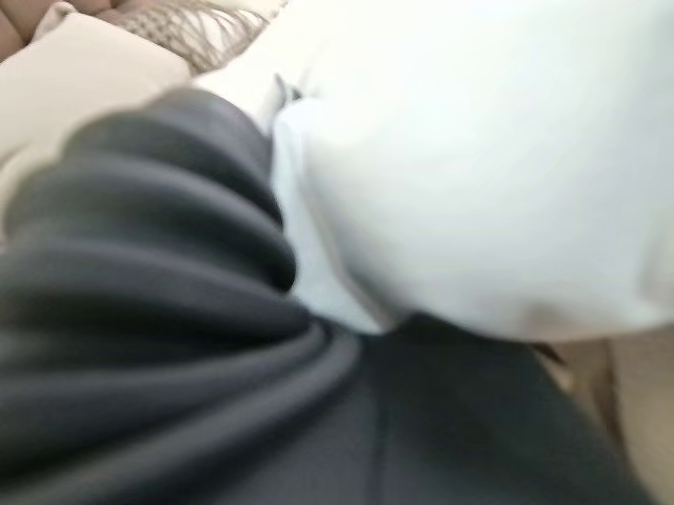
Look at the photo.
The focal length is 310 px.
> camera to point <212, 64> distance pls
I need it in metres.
0.673 m
